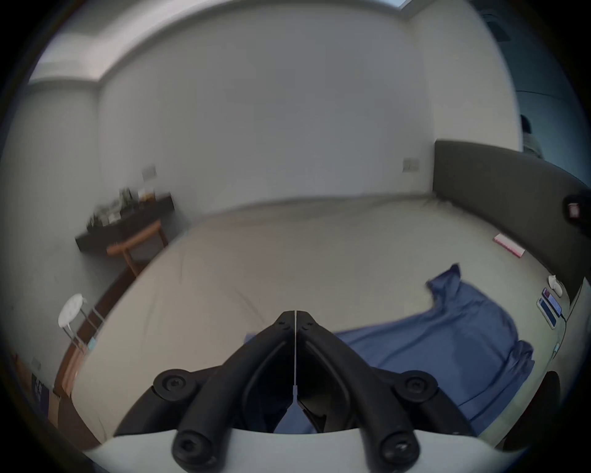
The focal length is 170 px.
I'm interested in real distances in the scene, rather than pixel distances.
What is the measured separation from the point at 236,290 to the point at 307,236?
0.40m

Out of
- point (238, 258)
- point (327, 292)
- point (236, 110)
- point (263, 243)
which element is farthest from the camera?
point (236, 110)

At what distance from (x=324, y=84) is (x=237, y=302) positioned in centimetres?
137.9

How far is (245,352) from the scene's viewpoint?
0.07 m

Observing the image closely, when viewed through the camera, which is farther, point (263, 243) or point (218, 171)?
point (218, 171)

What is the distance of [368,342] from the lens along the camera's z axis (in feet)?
1.01

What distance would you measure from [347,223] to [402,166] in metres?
0.85

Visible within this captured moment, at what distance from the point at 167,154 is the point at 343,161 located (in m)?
1.37

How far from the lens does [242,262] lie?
0.64 meters

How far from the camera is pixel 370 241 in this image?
0.67m

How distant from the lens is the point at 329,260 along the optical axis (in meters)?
0.60

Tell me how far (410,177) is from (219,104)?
160.2 centimetres

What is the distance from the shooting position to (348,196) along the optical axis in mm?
1291

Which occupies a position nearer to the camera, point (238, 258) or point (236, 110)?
point (238, 258)

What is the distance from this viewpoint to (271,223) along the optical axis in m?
0.96

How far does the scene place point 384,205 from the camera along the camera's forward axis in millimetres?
1042

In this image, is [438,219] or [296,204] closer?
[438,219]

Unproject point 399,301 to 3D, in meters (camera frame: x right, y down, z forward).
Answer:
(0.271, 0.168, 0.390)

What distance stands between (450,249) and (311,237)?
2.012 ft

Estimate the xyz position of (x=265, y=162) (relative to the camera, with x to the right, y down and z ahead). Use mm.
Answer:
(-213, -528, 1151)

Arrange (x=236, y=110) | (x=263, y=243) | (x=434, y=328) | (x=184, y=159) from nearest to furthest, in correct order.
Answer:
(x=434, y=328)
(x=263, y=243)
(x=236, y=110)
(x=184, y=159)

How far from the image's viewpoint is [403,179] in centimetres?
123.5

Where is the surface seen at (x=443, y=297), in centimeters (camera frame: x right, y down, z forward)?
(40.8, 16.6, 35.3)
